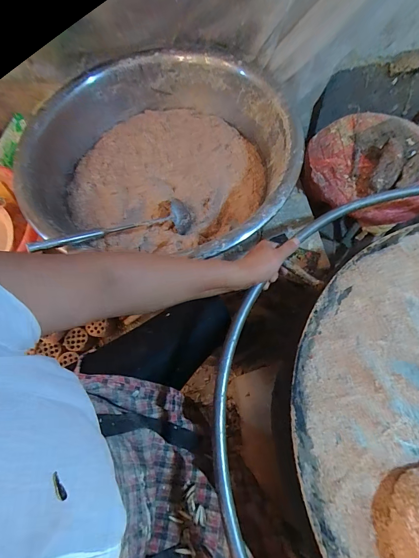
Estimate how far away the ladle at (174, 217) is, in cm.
63.7
